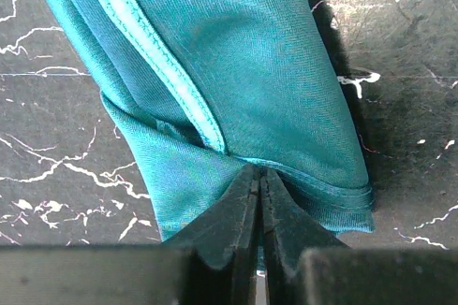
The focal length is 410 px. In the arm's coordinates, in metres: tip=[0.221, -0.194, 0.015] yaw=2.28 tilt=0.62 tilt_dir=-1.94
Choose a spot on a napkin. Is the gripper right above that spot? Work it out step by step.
Napkin: pixel (232, 37)
Where the gripper would land: (264, 166)
Gap right in the picture ≈ -0.005 m
Gap up in the picture ≈ 0.050 m
Picture right, in the arm's axes = (cos(yaw), sin(yaw)) = (cos(2.28), sin(2.28)) = (-0.651, 0.759)
Picture up, in the arm's axes = (-sin(yaw), cos(yaw)) = (-0.759, -0.651)
Move = gap right × picture right + gap up × picture up = -0.005 × (-0.651, 0.759) + 0.050 × (-0.759, -0.651) = (-0.035, -0.036) m
Target = tip + move = (0.221, -0.194) + (-0.035, -0.036) = (0.186, -0.230) m
Distance to move = √((-0.035)² + (-0.036)²) = 0.050 m
Lined up (within 0.02 m)? 0.050 ≥ 0.02, so no
